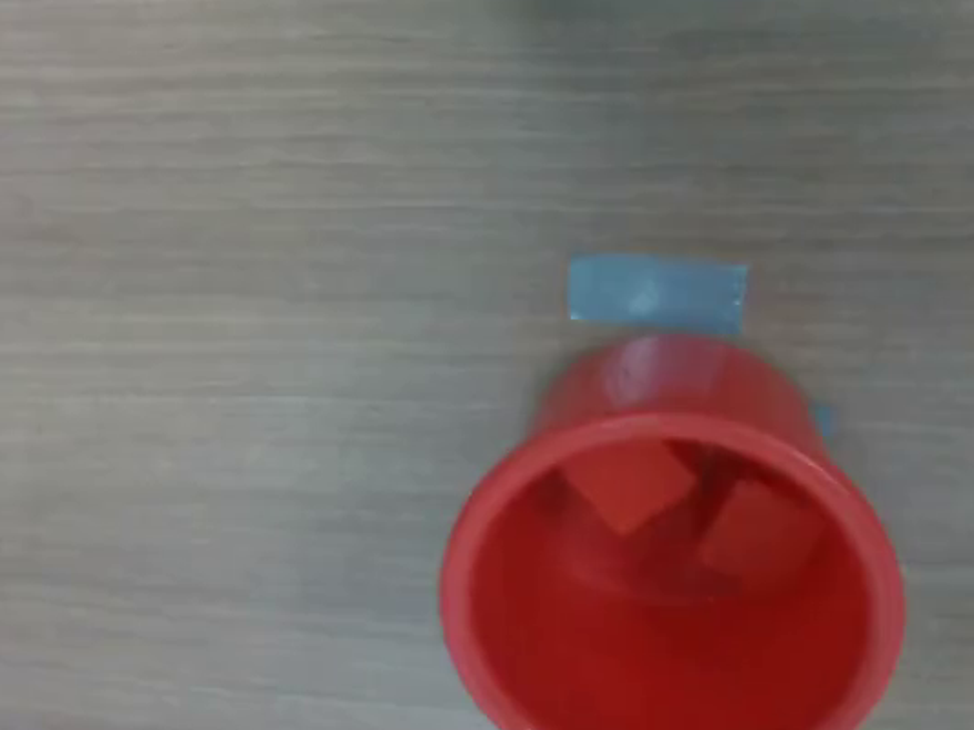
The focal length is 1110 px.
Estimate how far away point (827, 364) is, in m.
0.282
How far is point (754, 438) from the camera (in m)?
0.210
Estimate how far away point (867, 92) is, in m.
0.254
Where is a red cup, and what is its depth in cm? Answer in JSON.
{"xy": [673, 594], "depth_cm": 30.5}
